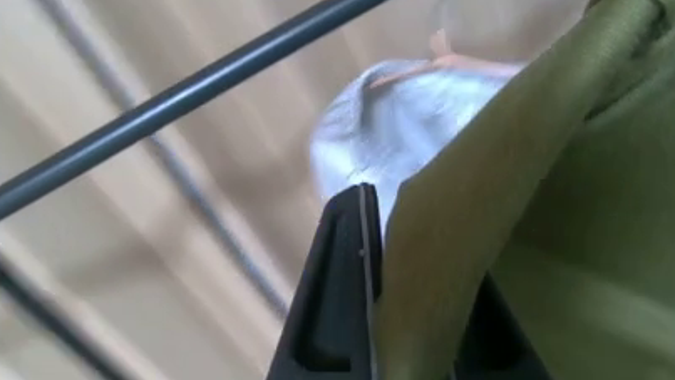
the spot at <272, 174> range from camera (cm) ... 75.5
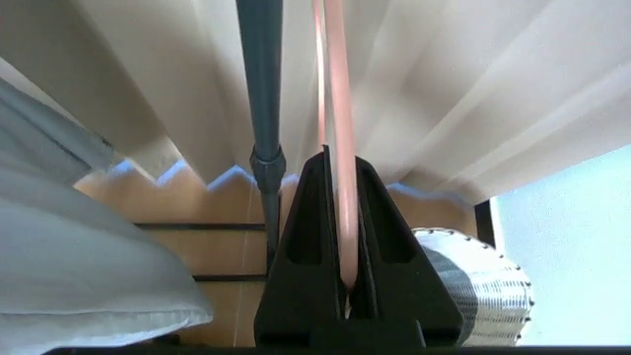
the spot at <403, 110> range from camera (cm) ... 69.6
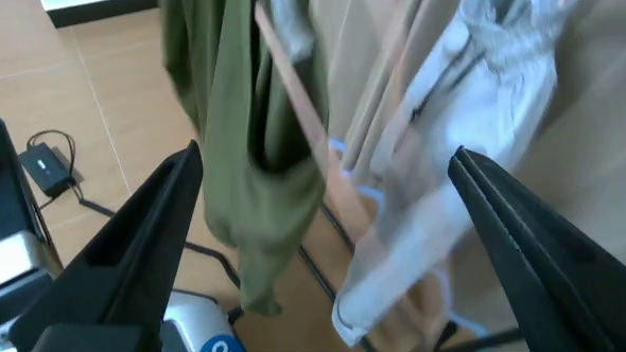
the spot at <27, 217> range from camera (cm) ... 38.5
